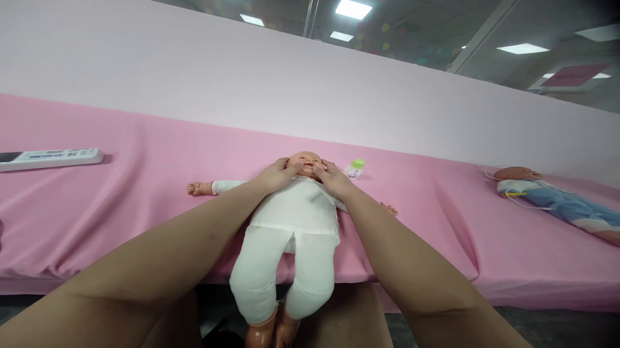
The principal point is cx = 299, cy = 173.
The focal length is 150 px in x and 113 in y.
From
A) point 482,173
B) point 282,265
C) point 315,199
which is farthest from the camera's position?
point 482,173

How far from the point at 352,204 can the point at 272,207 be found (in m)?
0.157

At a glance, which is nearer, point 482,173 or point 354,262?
point 354,262

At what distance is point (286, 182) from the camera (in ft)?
1.080

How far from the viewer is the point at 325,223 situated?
0.275 meters

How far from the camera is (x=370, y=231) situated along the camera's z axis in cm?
27.8

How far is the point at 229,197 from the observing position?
262mm

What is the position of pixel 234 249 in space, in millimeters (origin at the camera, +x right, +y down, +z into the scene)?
(-104, 162, 247)

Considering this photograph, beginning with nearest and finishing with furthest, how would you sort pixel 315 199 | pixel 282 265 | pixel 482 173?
1. pixel 282 265
2. pixel 315 199
3. pixel 482 173

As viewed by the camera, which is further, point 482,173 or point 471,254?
point 482,173

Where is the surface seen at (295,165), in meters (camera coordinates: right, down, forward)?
(-0.010, -0.024, 0.347)

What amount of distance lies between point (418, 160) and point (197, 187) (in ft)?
3.398

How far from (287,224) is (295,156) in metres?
0.242

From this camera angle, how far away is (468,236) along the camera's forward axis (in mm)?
376

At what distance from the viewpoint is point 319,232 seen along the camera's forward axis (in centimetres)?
25.3

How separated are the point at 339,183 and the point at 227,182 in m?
0.253

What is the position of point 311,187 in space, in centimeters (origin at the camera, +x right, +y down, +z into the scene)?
(2.6, 4.3, 34.2)

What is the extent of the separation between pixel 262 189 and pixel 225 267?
0.167m

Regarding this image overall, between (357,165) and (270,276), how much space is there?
42.0 cm

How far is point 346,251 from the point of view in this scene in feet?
0.952

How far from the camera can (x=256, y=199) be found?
295 mm

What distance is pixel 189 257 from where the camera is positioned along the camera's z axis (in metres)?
0.201

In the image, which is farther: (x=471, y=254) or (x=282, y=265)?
(x=471, y=254)
